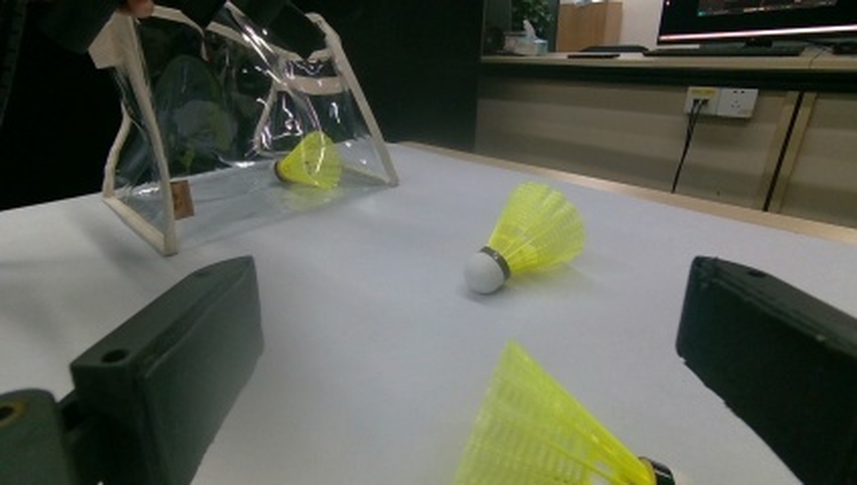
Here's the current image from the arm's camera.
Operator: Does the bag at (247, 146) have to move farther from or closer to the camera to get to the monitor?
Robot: farther
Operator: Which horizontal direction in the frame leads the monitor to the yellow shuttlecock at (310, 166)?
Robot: left
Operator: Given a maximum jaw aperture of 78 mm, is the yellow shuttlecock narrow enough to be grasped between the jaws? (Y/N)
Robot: Y
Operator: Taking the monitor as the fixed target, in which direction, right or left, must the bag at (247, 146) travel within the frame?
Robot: right
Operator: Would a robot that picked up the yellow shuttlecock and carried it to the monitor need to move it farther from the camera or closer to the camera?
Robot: farther
